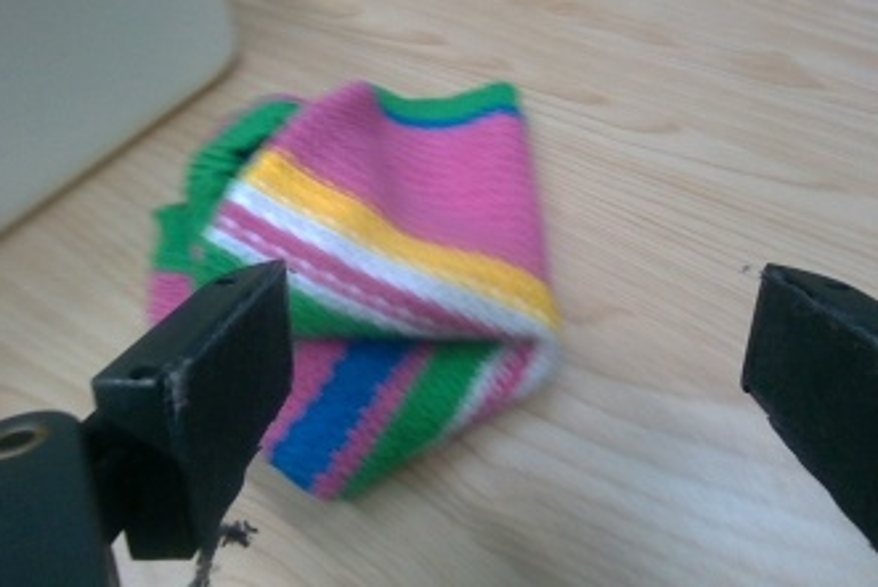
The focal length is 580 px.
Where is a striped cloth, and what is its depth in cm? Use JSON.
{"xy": [364, 184], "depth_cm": 17.8}
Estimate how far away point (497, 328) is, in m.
0.16
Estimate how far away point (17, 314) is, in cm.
18.8
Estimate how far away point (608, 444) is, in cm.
16.7
